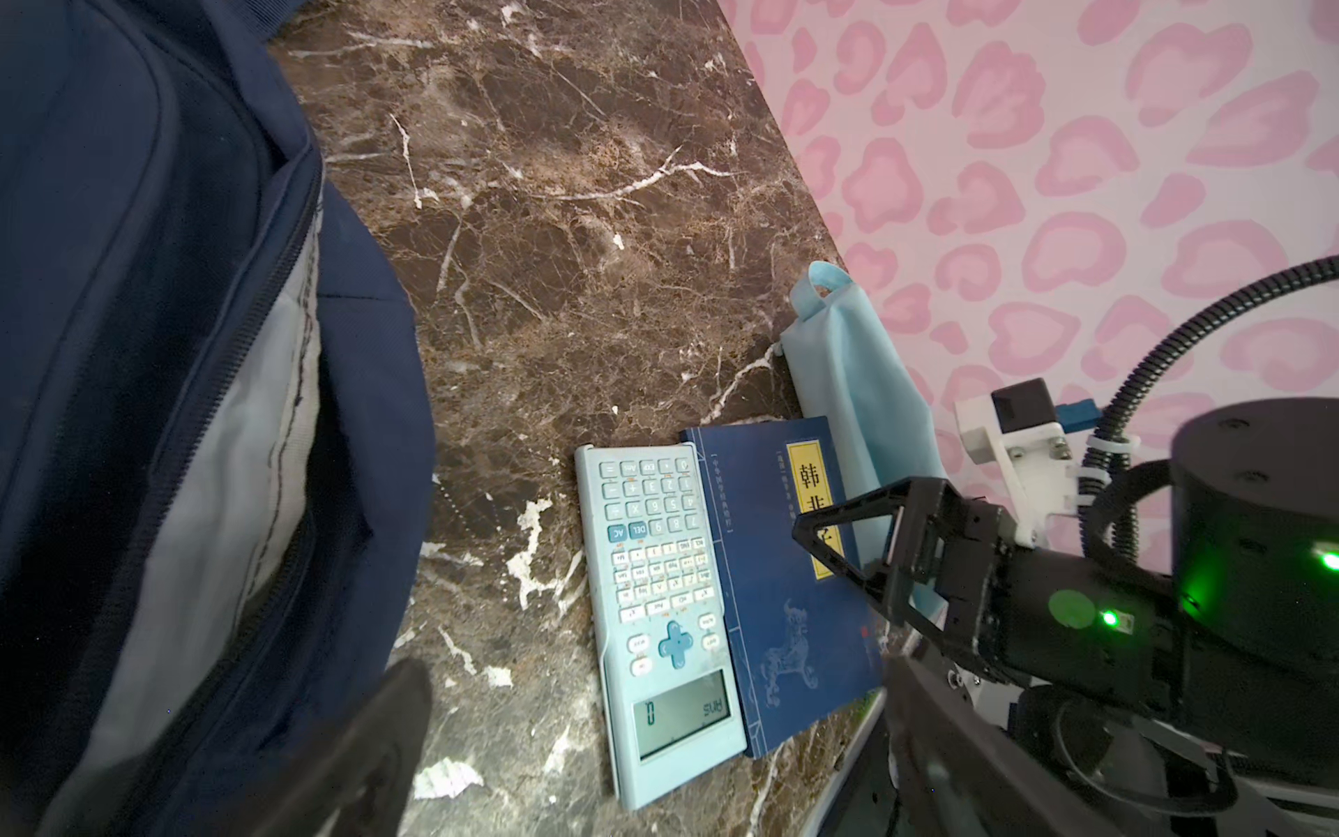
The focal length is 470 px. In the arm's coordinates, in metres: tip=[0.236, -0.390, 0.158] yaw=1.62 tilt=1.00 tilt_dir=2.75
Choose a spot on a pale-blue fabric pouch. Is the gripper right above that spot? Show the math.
Pale-blue fabric pouch: at (848, 363)
Spot straight below the gripper: (460, 658)
Offset right in the picture ≈ 0.233 m
Offset up in the picture ≈ 0.179 m
Picture right, in the arm's axes = (cos(yaw), sin(yaw)) = (cos(1.62), sin(1.62)) = (-0.049, 0.999)
Picture up, in the arm's axes = (-sin(yaw), cos(yaw)) = (-0.999, -0.049)
Move = offset right * picture right + offset up * picture up = 0.233 * (-0.049, 0.999) + 0.179 * (-0.999, -0.049) = (-0.190, 0.224) m
Goal = tip + move = (0.236, -0.390) + (-0.190, 0.224) = (0.046, -0.166) m
Distance to move = sqrt((-0.190)^2 + 0.224^2) = 0.294 m
Lined up (within 0.02 m)? 0.294 >= 0.02, so no
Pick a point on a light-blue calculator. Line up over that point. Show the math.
Light-blue calculator: at (663, 609)
Spot straight below the gripper: (460, 658)
Offset right in the picture ≈ 0.100 m
Offset up in the picture ≈ 0.020 m
Picture right, in the arm's axes = (cos(yaw), sin(yaw)) = (cos(1.62), sin(1.62)) = (-0.049, 0.999)
Picture up, in the arm's axes = (-sin(yaw), cos(yaw)) = (-0.999, -0.049)
Move = offset right * picture right + offset up * picture up = 0.100 * (-0.049, 0.999) + 0.020 * (-0.999, -0.049) = (-0.025, 0.099) m
Goal = tip + move = (0.236, -0.390) + (-0.025, 0.099) = (0.211, -0.291) m
Distance to move = sqrt((-0.025)^2 + 0.099^2) = 0.102 m
Lined up before the move (within 0.02 m)? 0.102 >= 0.02, so no
